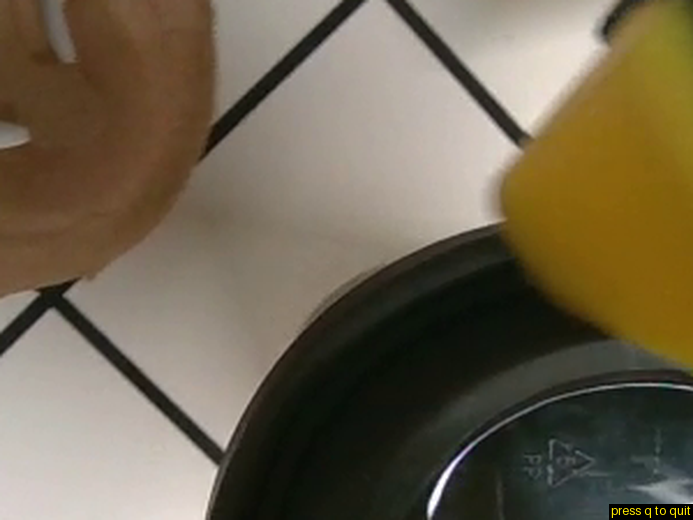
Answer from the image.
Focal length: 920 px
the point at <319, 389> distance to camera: 94 mm
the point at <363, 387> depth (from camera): 94 mm
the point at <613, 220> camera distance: 74 mm
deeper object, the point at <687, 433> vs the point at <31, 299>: the point at <31, 299>
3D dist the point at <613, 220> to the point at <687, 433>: 33 mm
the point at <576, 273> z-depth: 84 mm
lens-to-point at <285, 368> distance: 95 mm
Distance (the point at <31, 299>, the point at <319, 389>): 124 mm
